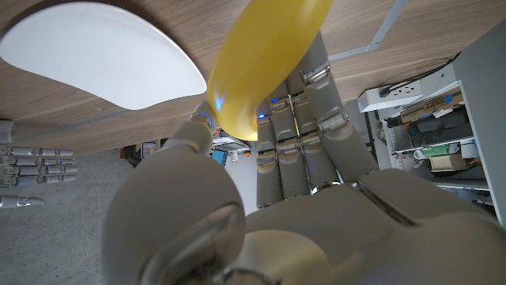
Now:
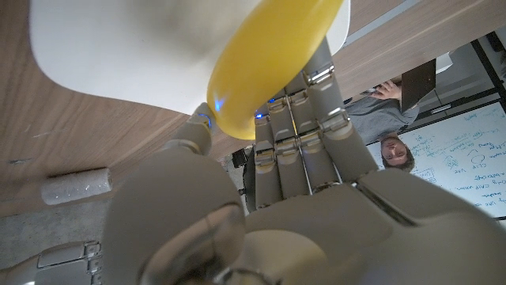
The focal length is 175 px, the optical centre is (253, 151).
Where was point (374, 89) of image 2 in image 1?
hidden
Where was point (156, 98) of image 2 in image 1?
[77, 82]
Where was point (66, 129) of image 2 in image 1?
out of view
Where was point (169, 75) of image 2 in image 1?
[89, 73]
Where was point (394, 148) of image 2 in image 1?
hidden
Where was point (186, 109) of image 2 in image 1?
[103, 95]
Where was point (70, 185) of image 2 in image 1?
out of view
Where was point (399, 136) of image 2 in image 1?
hidden
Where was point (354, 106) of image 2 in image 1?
hidden
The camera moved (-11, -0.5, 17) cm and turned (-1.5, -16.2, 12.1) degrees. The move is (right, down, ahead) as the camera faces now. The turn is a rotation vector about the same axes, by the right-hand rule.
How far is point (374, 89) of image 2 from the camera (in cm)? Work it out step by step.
Match in image 1: hidden, so can't triangulate
Depth by eye ≈ 87.9 cm
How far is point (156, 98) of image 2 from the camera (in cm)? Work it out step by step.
Match in image 1: (77, 82)
Lens distortion: small, but non-square pixels can throw off triangulation
Depth by eye ≈ 19.1 cm
